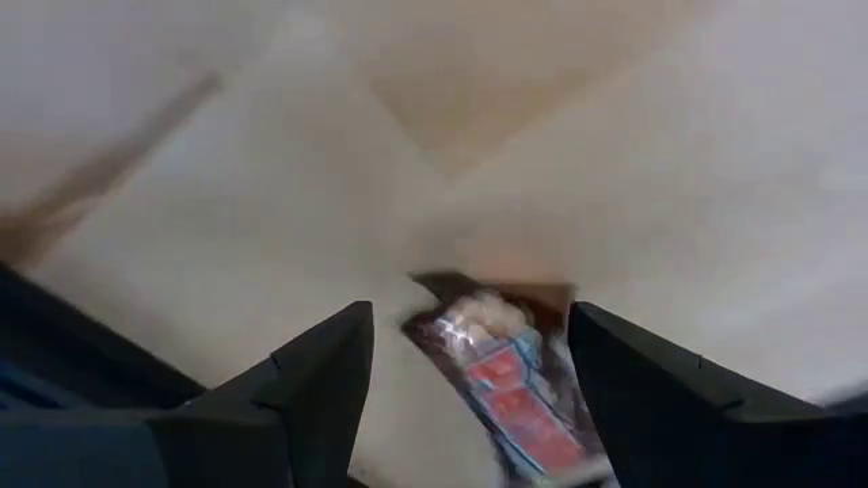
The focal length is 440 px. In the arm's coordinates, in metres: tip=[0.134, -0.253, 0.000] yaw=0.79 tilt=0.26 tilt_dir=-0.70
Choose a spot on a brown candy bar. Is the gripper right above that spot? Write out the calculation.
Brown candy bar: pixel (509, 387)
Going straight down, the gripper lands at: (470, 274)
Error right in the picture ≈ 0.011 m
Error up in the picture ≈ -0.030 m
Picture right, in the arm's axes = (cos(yaw), sin(yaw)) = (cos(0.79), sin(0.79)) = (0.704, 0.710)
Picture up, in the arm's axes = (-sin(yaw), cos(yaw)) = (-0.710, 0.704)
Move = error right × picture right + error up × picture up = 0.011 × (0.704, 0.710) + (-0.030) × (-0.710, 0.704) = (0.029, -0.013) m
New position = tip + move = (0.134, -0.253) + (0.029, -0.013) = (0.163, -0.266) m
Length of the move = √(0.029² + (-0.013)²) = 0.032 m
Lined up (within 0.02 m)? 0.032 ≥ 0.02, so no
